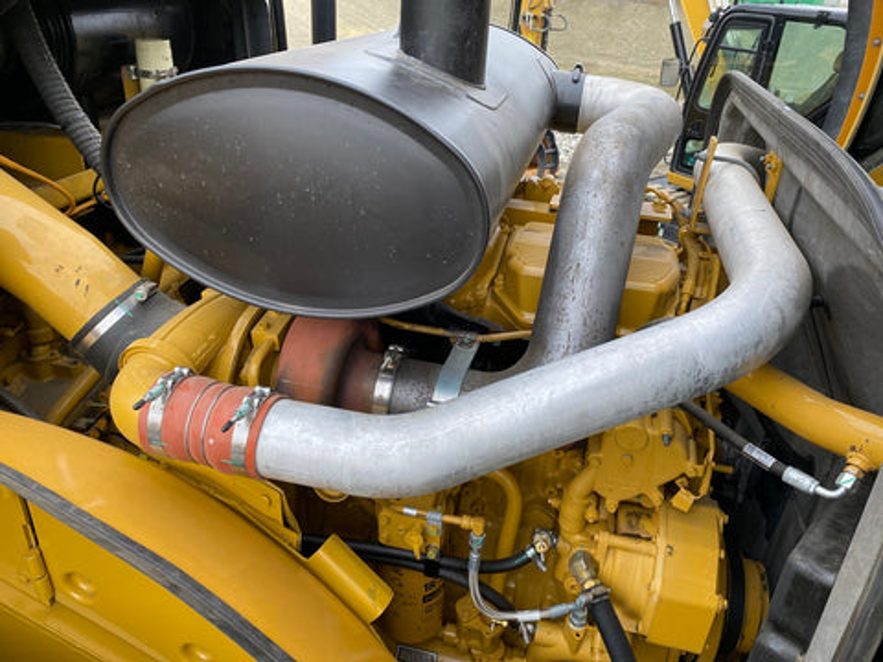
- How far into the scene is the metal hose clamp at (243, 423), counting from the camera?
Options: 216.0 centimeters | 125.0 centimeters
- 125.0 centimeters
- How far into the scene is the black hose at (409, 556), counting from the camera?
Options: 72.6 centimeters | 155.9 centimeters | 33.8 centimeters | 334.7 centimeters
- 155.9 centimeters
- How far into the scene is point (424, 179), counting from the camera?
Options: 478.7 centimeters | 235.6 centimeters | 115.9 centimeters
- 115.9 centimeters
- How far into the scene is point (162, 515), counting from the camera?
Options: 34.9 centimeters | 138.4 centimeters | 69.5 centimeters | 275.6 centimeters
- 138.4 centimeters
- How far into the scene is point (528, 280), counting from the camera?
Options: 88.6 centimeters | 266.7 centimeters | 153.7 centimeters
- 153.7 centimeters
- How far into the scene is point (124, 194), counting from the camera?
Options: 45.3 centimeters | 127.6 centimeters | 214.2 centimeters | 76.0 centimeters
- 127.6 centimeters
